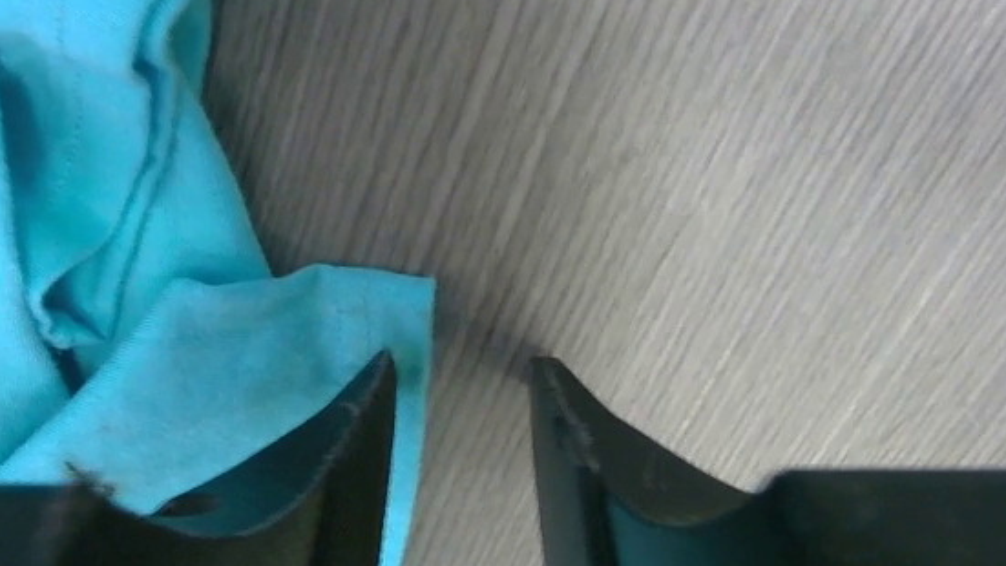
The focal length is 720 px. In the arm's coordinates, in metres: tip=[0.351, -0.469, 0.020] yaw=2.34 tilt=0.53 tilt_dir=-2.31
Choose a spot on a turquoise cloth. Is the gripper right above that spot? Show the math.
Turquoise cloth: pixel (73, 229)
Spot straight below the gripper: (468, 360)
Gap right in the image ≈ -0.069 m
Gap up in the image ≈ 0.034 m
Image right, in the arm's axes = (cos(yaw), sin(yaw)) = (cos(2.34), sin(2.34)) = (-0.696, 0.718)
Image up, in the arm's axes = (-sin(yaw), cos(yaw)) = (-0.718, -0.696)
Move = gap right × image right + gap up × image up = -0.069 × (-0.696, 0.718) + 0.034 × (-0.718, -0.696) = (0.024, -0.073) m
Goal = tip + move = (0.351, -0.469) + (0.024, -0.073) = (0.375, -0.542) m
Length of the move = √(0.024² + (-0.073)²) = 0.077 m
Lined up (within 0.02 m)? 0.077 ≥ 0.02, so no
